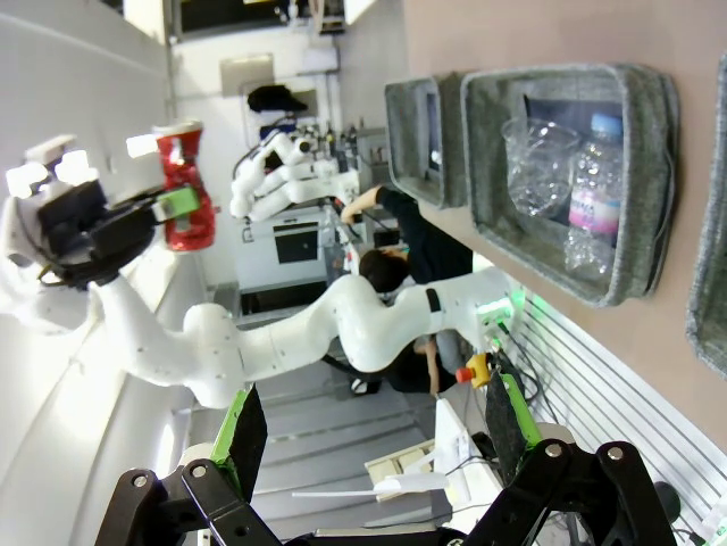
The picture puts the spot at (653,522) at a depth of 65 millimeters.
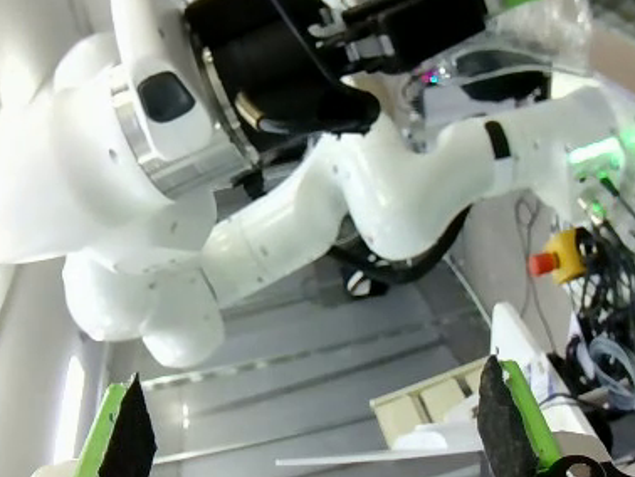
The picture puts the spot at (519,42) at a depth of 316 millimeters.
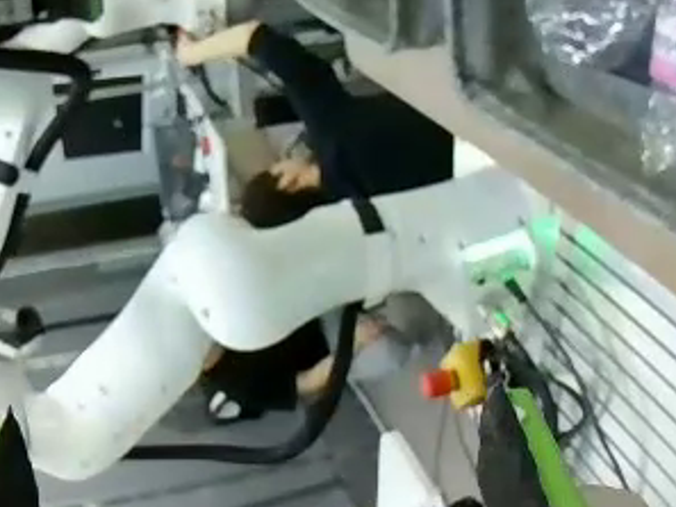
The picture puts the spot at (524,60) at a depth of 578 millimeters.
